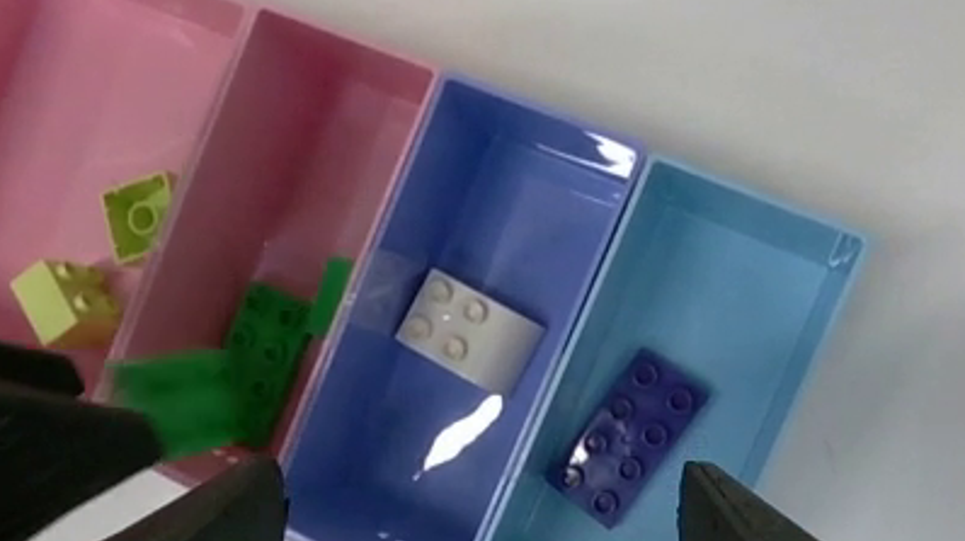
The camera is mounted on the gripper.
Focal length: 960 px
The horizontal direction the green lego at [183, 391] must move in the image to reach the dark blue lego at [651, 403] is right.
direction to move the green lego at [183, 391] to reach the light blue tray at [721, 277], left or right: right
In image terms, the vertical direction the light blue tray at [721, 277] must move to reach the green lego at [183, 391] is down.
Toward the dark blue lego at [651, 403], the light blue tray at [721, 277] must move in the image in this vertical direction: down.
